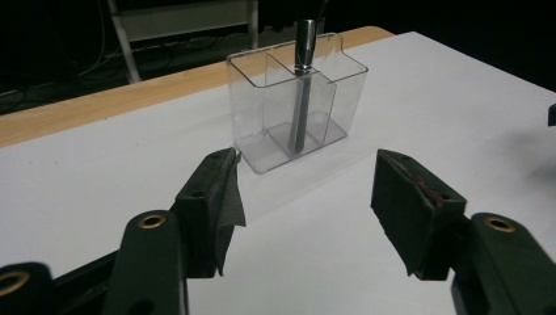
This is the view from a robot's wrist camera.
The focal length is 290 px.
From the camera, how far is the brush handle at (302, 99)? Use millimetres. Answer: 250 mm
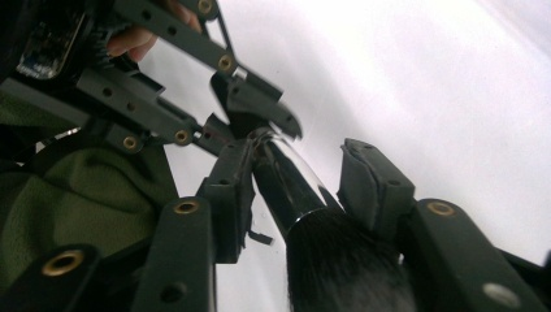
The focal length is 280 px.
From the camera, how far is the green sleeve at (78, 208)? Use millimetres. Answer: 336 mm
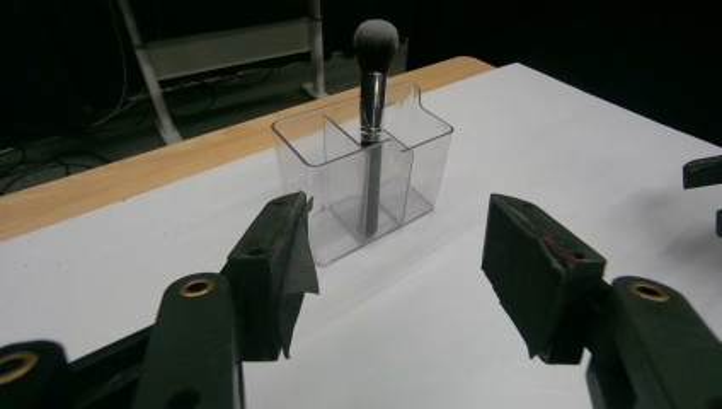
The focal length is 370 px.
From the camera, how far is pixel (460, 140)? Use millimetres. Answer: 432 mm
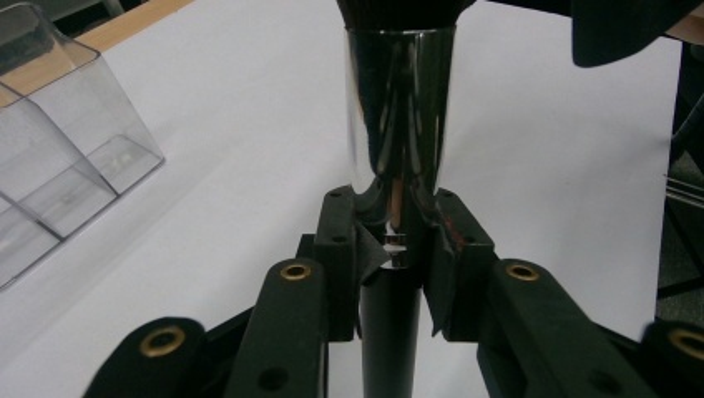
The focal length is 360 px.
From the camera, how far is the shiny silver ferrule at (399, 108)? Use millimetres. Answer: 70 mm
